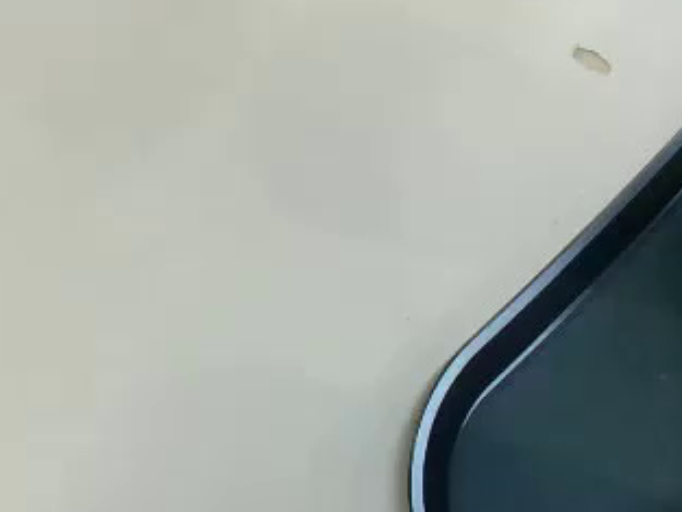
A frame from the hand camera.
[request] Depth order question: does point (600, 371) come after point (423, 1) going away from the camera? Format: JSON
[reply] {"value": false}
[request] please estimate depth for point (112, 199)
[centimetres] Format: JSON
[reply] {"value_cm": 25.7}
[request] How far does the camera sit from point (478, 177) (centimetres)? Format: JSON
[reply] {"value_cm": 26.6}
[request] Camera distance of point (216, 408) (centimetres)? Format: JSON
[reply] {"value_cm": 23.7}
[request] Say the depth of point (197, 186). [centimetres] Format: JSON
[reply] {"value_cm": 26.0}
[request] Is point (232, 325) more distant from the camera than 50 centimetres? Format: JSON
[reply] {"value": false}
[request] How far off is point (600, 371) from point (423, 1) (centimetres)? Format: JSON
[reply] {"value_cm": 14.8}
